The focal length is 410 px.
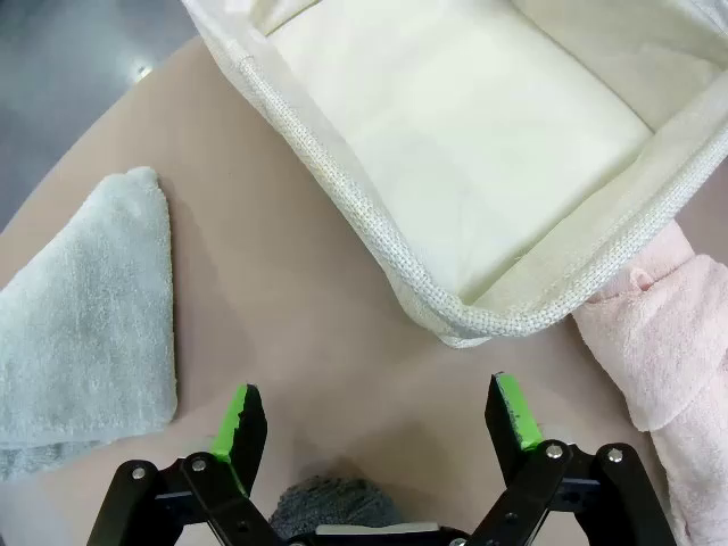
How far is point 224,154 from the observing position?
0.271 meters

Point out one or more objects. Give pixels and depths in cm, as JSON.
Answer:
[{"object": "pale grey-green towel", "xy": [85, 330], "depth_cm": 18.9}]

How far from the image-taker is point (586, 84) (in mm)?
235

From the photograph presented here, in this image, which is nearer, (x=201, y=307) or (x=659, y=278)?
(x=659, y=278)

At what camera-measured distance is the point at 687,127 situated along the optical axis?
0.430 ft

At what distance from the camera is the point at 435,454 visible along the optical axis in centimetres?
23.1

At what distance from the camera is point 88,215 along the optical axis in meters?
0.221

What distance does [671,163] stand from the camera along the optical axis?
0.391ft

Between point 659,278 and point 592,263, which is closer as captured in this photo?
point 592,263

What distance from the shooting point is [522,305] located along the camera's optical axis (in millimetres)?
108

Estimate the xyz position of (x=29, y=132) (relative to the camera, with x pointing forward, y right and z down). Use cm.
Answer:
(149.8, -169.3, -73.8)

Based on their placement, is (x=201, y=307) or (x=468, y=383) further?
(x=201, y=307)

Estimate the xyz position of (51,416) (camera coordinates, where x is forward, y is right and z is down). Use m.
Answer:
(0.154, -0.153, 0.068)

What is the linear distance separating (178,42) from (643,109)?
1730 mm

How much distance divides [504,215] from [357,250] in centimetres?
9.2

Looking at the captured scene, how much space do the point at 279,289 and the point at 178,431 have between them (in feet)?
0.414

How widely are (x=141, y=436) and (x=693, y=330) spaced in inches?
13.64

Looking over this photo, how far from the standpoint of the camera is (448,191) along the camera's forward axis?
0.242 metres
